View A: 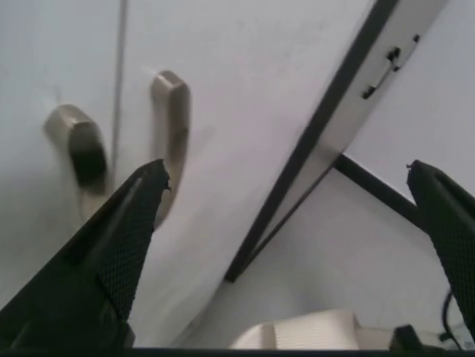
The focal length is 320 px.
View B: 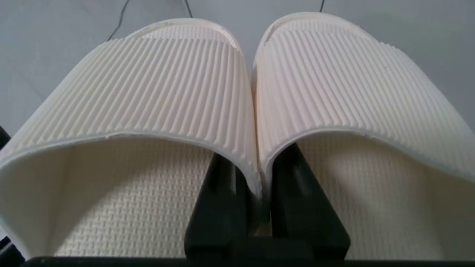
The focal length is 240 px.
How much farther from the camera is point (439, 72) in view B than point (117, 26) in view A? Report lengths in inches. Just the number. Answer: 4.0
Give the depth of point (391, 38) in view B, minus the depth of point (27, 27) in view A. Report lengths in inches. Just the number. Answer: 5.5
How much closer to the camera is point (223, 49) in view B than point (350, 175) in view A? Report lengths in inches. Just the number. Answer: 48.5
